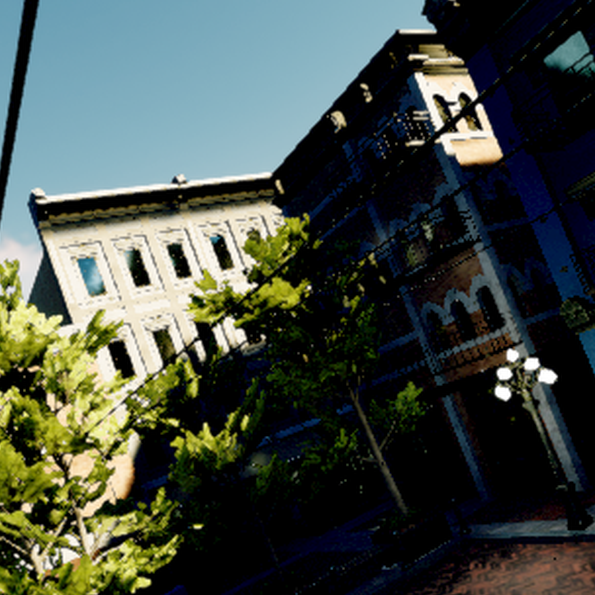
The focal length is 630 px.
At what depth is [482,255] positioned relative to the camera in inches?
605

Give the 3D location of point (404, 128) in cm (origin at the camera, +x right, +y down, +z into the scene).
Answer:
(281, -432, 1693)

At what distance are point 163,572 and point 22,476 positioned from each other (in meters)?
9.58

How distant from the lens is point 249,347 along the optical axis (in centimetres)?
2323

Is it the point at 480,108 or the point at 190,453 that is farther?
the point at 480,108

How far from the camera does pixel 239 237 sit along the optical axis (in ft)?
80.7

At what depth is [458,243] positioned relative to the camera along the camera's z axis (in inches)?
587

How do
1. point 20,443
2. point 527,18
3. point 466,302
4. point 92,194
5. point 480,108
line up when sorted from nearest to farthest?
point 20,443 < point 527,18 < point 466,302 < point 480,108 < point 92,194

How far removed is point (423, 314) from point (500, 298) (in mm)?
2792

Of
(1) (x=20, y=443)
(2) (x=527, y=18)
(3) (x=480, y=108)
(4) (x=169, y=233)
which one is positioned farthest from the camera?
(4) (x=169, y=233)

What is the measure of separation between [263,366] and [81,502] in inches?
496

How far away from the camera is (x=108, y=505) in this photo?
12846 mm

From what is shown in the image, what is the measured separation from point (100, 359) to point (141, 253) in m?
4.18

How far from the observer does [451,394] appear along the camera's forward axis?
56.4 feet

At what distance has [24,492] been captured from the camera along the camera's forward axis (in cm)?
1001

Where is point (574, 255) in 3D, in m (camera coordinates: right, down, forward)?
(5.30, -0.75, 12.02)

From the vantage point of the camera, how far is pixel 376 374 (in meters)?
19.8

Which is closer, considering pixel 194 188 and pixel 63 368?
pixel 63 368

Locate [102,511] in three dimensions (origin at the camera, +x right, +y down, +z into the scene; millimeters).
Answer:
(-4024, 4473, 12629)

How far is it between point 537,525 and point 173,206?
16.6 m

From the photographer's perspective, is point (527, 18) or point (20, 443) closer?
point (20, 443)

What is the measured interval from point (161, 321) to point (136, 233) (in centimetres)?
328

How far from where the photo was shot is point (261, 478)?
1193 cm
